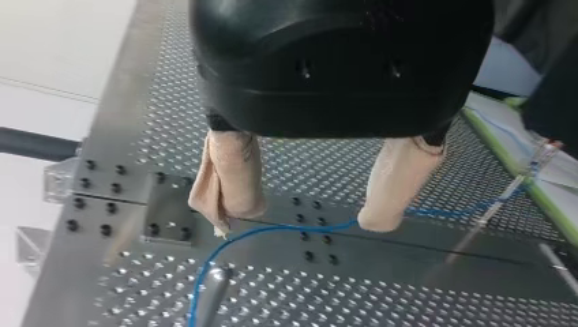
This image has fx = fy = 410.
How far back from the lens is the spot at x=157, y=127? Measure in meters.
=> About 0.551 meters.
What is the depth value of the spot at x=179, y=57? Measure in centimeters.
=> About 72.5 centimeters.
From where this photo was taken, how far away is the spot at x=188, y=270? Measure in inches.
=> About 15.7 inches.
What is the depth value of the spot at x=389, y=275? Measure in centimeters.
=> About 49.5 centimeters.
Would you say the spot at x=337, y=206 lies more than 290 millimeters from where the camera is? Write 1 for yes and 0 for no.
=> 1
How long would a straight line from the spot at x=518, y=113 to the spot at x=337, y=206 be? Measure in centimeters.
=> About 98.8 centimeters.
